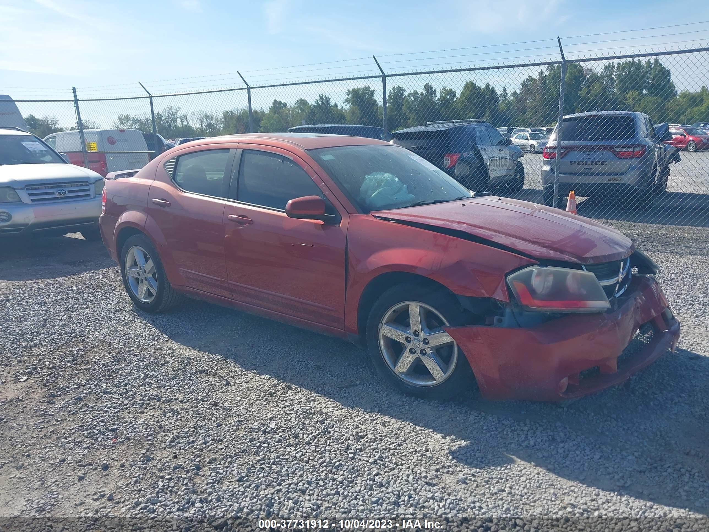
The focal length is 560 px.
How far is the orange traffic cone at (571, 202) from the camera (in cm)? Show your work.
Endpoints: (570, 190), (573, 213)
Real size: about 29.2 cm
Apparent size = sqrt((573 - 570)^2 + (213 - 190)^2) = 23 px
Distance from the camera = focal length * real size / apparent size = 560 * 29.2 / 23 = 711.0 cm
